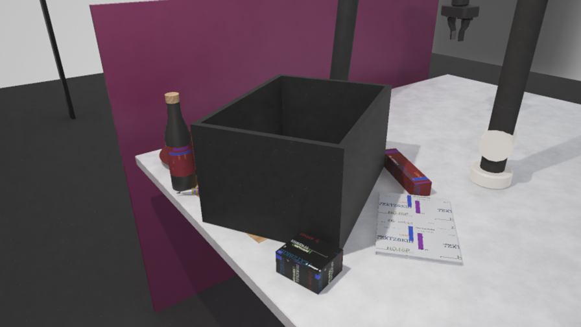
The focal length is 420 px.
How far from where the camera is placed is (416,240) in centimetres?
80.0

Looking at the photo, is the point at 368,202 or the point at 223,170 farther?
the point at 368,202

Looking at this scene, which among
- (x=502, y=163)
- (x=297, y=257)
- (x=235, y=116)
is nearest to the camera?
(x=297, y=257)

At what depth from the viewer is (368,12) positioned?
1.664 m

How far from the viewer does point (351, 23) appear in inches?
46.04

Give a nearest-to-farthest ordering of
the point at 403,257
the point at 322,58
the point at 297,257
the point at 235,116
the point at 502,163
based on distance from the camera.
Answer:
the point at 297,257
the point at 403,257
the point at 235,116
the point at 502,163
the point at 322,58

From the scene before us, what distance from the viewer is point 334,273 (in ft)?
2.342

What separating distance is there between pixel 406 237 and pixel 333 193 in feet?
0.655

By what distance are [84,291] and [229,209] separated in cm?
116.9

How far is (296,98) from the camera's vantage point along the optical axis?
1104mm

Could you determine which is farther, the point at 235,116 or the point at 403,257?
the point at 235,116

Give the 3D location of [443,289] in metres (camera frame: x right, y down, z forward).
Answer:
(0.255, 0.210, 0.695)

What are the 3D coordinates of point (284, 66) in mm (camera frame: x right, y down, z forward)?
(-20, -353, 1514)

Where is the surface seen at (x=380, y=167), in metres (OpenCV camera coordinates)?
(0.230, 0.009, 1.055)

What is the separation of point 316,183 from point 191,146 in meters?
0.378

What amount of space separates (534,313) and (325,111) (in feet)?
2.106

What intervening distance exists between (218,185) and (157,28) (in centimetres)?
62.5

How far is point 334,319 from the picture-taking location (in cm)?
63.9

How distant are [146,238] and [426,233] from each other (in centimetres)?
98.0

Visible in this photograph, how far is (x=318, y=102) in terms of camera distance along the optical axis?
108.3 cm

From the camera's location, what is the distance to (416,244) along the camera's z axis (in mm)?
787

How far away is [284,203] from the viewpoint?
0.770m

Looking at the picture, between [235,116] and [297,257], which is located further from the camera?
[235,116]
